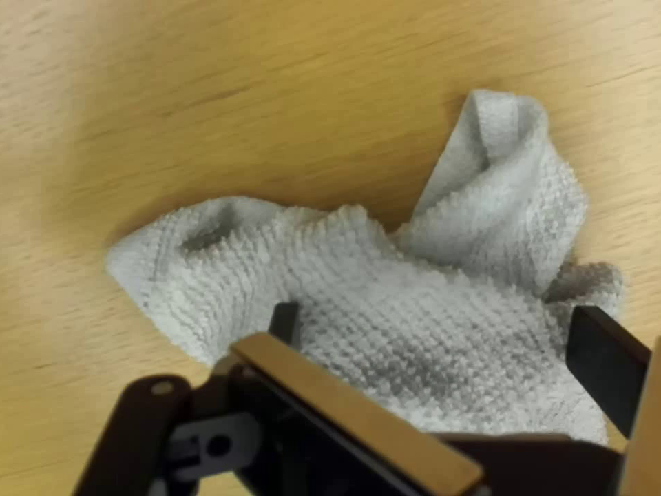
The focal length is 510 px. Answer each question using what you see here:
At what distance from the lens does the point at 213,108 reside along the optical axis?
20.6cm

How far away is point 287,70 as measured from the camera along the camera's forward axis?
0.20 meters

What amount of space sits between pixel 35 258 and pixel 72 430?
0.10 m

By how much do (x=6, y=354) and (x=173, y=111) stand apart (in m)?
0.15

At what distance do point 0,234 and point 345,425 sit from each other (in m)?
0.21

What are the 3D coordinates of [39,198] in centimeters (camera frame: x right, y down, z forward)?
(-12.8, -2.2, 22.6)

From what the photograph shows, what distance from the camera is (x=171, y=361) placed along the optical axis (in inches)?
9.80

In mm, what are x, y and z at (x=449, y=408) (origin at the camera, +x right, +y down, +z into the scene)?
(40, 54, 168)

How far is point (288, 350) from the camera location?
12.0cm

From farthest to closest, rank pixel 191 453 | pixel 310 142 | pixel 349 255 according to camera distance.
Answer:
pixel 310 142
pixel 349 255
pixel 191 453

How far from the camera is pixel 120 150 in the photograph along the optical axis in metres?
0.21

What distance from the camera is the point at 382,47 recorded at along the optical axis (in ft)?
0.63

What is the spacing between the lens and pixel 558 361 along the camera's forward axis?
169mm

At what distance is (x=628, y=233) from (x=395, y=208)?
0.320ft

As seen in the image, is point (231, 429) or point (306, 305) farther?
point (306, 305)

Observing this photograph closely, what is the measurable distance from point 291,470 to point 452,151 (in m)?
0.14

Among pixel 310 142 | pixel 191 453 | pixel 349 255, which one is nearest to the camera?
pixel 191 453

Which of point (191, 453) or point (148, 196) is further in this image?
point (148, 196)

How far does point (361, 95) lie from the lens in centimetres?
19.9

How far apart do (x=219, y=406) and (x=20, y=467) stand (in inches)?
9.50

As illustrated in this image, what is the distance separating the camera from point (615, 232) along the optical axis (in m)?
0.21

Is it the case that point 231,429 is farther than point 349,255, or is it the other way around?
point 349,255

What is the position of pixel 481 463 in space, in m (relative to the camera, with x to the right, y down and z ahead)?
(0.026, 0.037, 0.086)
